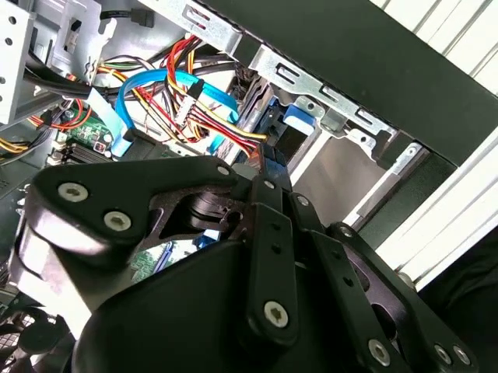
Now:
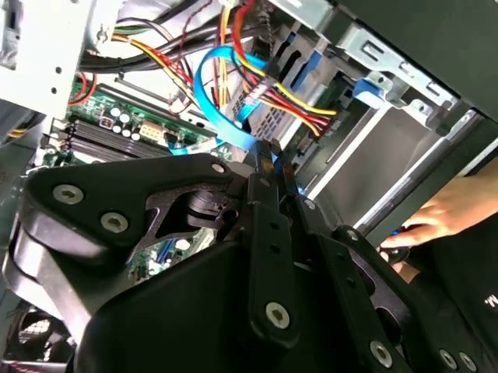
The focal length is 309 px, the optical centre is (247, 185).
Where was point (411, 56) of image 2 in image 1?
[326, 80]
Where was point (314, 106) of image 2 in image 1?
[250, 132]
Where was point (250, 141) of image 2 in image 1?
hidden
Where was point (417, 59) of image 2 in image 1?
[334, 83]
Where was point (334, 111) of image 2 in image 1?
[264, 135]
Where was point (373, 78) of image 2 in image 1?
[301, 103]
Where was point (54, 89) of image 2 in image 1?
[1, 97]
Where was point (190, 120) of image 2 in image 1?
[178, 152]
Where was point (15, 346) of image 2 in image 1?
out of view
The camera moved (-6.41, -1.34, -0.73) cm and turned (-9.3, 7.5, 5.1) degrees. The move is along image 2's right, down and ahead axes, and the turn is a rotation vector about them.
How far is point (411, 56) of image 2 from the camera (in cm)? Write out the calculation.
In image 1: (326, 80)
Lens distortion: small
Without the rotation = (326, 80) rotated by (9.3, -7.5, -5.1) degrees = (276, 18)
Disparity in x = 276 - 411 = -135 px
Pixels from centre = 276 - 247 = 29 px
Depth = (focal length × move right - pixels from centre × move ahead) / disparity = (309 × (-6.41) - 29 × (-0.73)) / (-135) = (-1980.69 - (-21.17)) / (-135) = -1959.52 / (-135) = 14.5 cm
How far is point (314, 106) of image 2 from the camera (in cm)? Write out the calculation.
In image 1: (250, 132)
Lens distortion: small
Without the rotation = (250, 132) rotated by (9.3, -7.5, -5.1) degrees = (201, 79)
Disparity in x = 201 - 314 = -113 px
Pixels from centre = 201 - 247 = -46 px
Depth = (focal length × move right - pixels from centre × move ahead) / disparity = (309 × (-6.41) - (-46) × (-0.73)) / (-113) = (-1980.69 - 33.58) / (-113) = -2014.27 / (-113) = 17.8 cm
